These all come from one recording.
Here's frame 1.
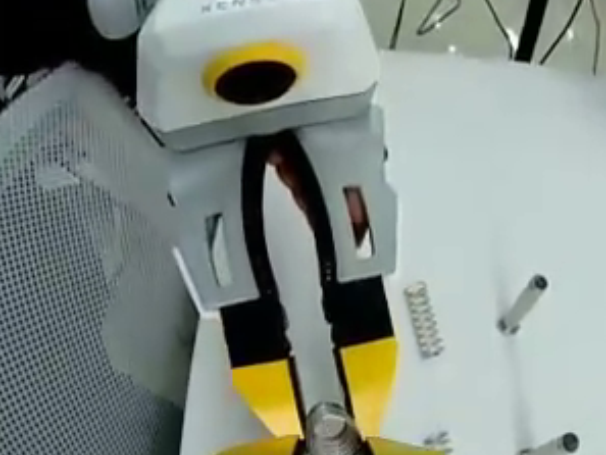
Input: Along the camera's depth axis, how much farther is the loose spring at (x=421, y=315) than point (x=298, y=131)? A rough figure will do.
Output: About 15 centimeters
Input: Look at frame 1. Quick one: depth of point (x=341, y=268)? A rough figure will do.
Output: About 15 centimeters
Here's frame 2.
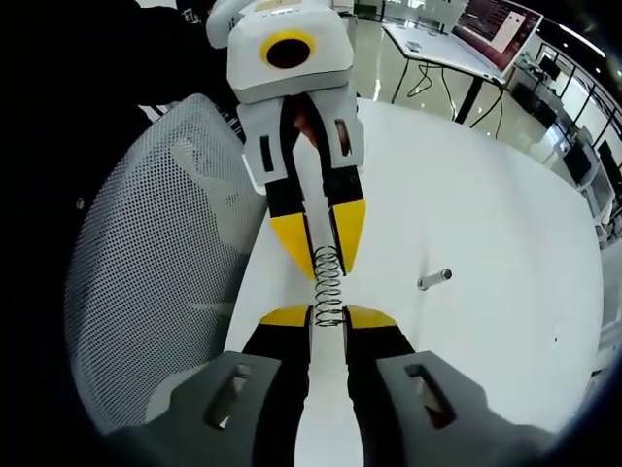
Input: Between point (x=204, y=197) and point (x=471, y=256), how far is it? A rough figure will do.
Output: About 37 centimeters
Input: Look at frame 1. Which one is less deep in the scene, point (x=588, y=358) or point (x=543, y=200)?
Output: Point (x=588, y=358)
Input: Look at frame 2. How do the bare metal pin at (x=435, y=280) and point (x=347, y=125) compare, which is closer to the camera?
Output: Point (x=347, y=125)
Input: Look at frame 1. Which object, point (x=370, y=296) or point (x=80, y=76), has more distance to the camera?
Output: Point (x=80, y=76)
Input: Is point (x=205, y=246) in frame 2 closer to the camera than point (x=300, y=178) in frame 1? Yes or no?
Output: No
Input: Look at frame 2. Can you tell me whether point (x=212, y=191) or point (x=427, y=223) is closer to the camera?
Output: Point (x=212, y=191)
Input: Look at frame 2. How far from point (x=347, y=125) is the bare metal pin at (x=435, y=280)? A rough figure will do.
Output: About 18 centimeters
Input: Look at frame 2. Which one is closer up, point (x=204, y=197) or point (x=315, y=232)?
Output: Point (x=204, y=197)
